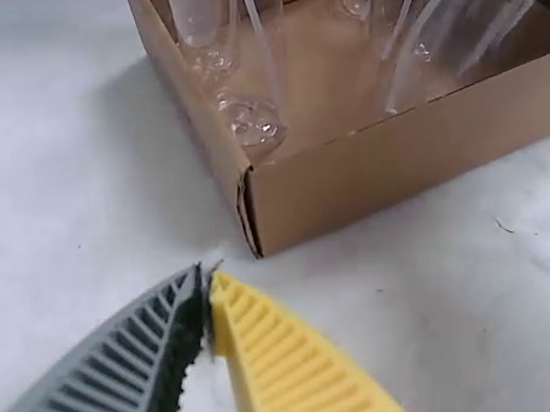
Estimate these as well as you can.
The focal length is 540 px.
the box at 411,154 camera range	25.1 centimetres
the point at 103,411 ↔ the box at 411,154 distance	19.4 centimetres
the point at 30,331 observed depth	23.5 centimetres
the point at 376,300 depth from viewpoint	23.7 centimetres
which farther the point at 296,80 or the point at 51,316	the point at 296,80
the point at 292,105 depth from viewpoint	33.4 centimetres
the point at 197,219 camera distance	26.7 centimetres
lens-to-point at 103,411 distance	8.9 centimetres
